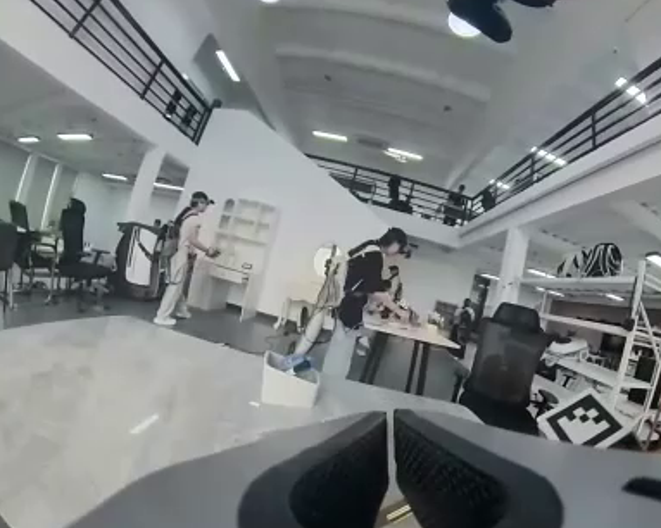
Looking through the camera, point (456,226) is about 536.4 centimeters away.
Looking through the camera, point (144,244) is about 344.7 centimeters away.
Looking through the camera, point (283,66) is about 581.7 centimeters away.
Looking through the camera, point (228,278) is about 381.7 centimeters away.
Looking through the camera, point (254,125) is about 453.7 centimeters away.
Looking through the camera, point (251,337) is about 329.7 centimeters away.
